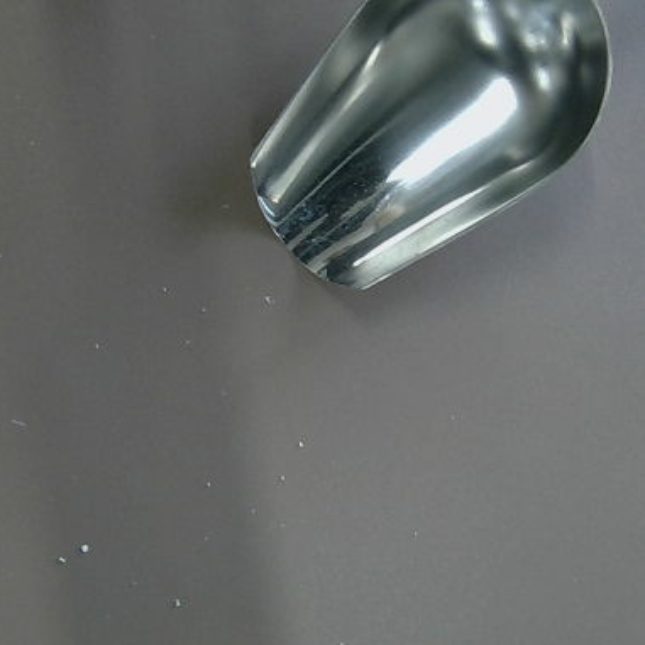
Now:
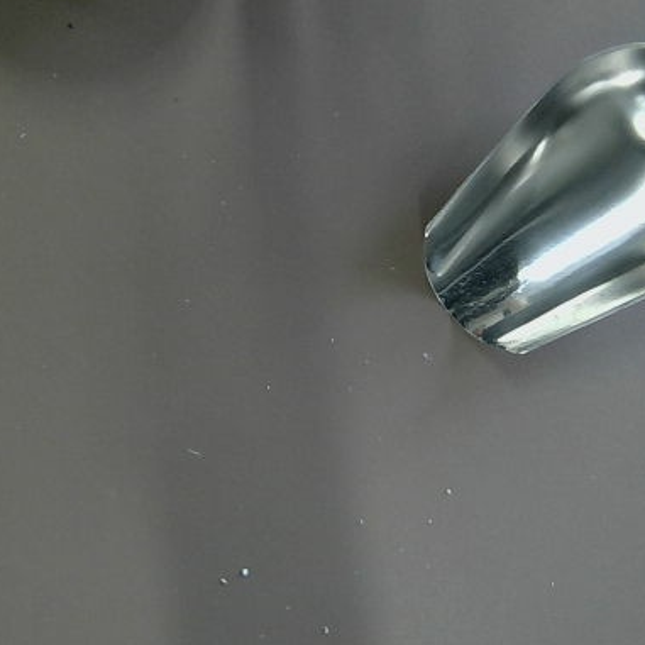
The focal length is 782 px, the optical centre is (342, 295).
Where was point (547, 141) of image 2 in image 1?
[380, 48]
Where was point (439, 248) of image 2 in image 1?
[271, 174]
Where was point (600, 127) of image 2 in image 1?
[435, 32]
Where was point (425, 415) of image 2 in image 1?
[272, 363]
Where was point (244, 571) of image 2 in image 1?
[84, 547]
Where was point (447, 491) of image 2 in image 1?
[300, 443]
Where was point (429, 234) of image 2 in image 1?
[257, 161]
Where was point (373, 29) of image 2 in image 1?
out of view
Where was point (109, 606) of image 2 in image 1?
out of view
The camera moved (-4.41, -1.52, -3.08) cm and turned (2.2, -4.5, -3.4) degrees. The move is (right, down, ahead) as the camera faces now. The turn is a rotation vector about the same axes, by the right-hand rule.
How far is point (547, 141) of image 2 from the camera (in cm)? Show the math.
In image 1: (380, 48)
Lens distortion: small
With the camera's turn undone = (380, 48) rotated by (-2.2, 4.5, 3.4) degrees = (455, 83)
Parallax in x = 455 - 547 = -92 px
Pixels from centre = 455 - 342 = 113 px
Depth = (focal length * move right - pixels from centre * move ahead) / parallax = (782 * (-4.41) - 113 * (-3.08)) / (-92) = (-3448.62 - (-348.04)) / (-92) = -3100.58 / (-92) = 33.7 cm
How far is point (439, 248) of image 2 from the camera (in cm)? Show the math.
In image 1: (271, 174)
Lens distortion: small
With the camera's turn undone = (271, 174) rotated by (-2.2, 4.5, 3.4) degrees = (339, 203)
Parallax in x = 339 - 439 = -100 px
Pixels from centre = 339 - 342 = -3 px
Depth = (focal length * move right - pixels from centre * move ahead) / parallax = (782 * (-4.41) - (-3) * (-3.08)) / (-100) = (-3448.62 - 9.24) / (-100) = -3457.86 / (-100) = 34.6 cm
